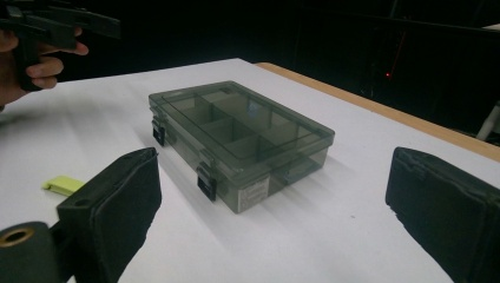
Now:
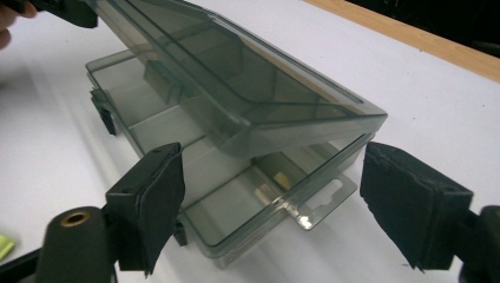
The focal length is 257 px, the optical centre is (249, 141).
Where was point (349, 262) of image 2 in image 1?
[318, 214]
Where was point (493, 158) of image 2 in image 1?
hidden
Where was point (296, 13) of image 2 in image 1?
[286, 87]
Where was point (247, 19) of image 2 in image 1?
[251, 88]
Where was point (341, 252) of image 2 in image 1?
[313, 210]
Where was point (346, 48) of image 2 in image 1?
[320, 108]
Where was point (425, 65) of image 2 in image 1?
[374, 119]
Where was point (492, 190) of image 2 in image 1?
hidden
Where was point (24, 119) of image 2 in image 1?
[99, 135]
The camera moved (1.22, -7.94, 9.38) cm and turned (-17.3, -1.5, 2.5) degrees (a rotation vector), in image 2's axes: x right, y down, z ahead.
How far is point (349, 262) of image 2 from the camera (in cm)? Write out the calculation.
Same point in image 1: (318, 214)
Lens distortion: small
Without the rotation = (318, 214) rotated by (17.3, 1.5, -2.5) degrees = (324, 132)
Disparity in y = 132 − 262 = -130 px
Pixels from centre = 132 − 141 = -9 px
Depth = (focal length × move down − pixels from centre × move ahead) ÷ disparity = (257 × (-7.94) − (-9) × 9.38) ÷ (-130) = (-2040.58 − (-84.42)) ÷ (-130) = -1956.16 ÷ (-130) = 15.0 cm
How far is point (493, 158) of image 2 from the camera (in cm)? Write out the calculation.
Same point in image 1: hidden, so can't triangulate
Depth ≈ 19.9 cm
